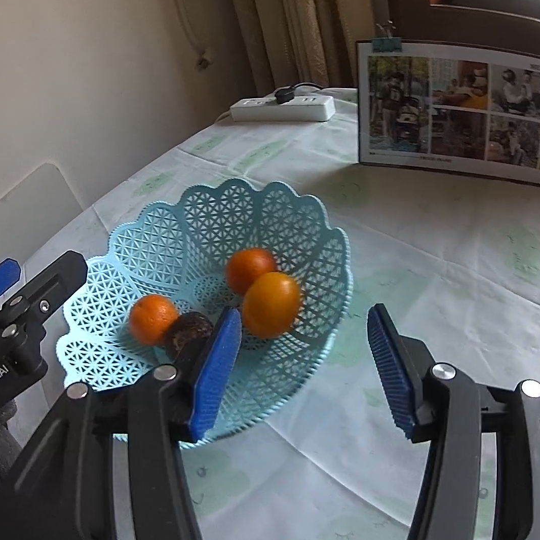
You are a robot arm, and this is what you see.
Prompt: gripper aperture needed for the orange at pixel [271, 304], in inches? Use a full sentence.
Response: A gripper closing on the orange at pixel [271, 304] needs an opening of about 1.4 inches.

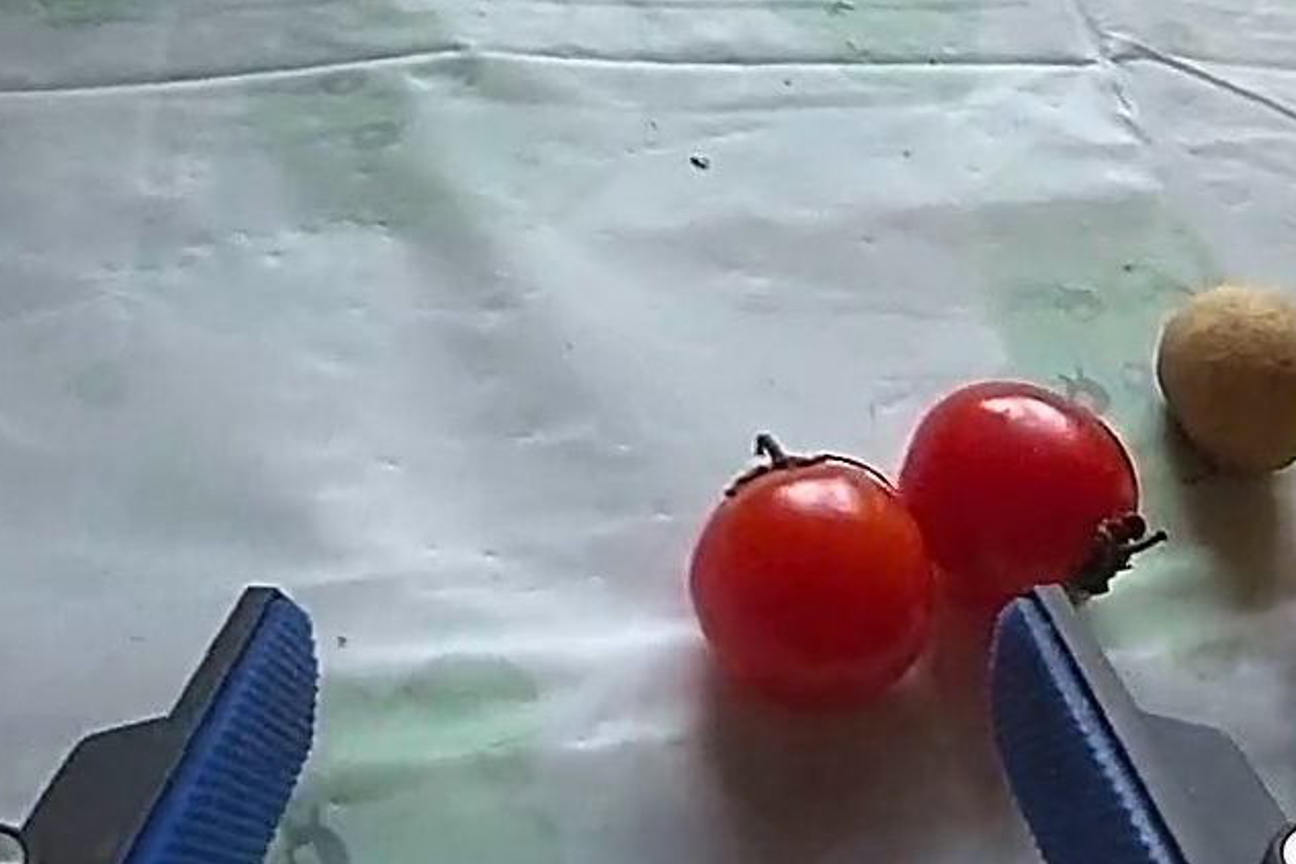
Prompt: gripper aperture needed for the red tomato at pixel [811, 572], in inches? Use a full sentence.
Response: A gripper closing on the red tomato at pixel [811, 572] needs an opening of about 1.0 inches.

